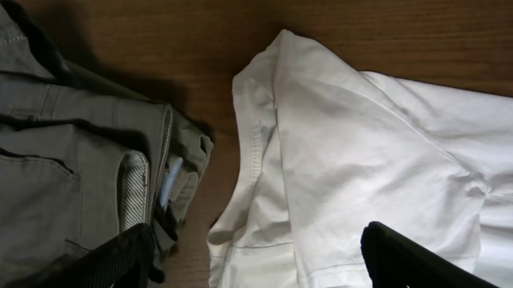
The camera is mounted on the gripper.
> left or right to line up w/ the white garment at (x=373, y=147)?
Right.
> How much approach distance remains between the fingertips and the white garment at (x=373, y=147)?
15.3 cm.
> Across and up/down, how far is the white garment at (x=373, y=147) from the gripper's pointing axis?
Right 11.1 cm / down 4.1 cm.
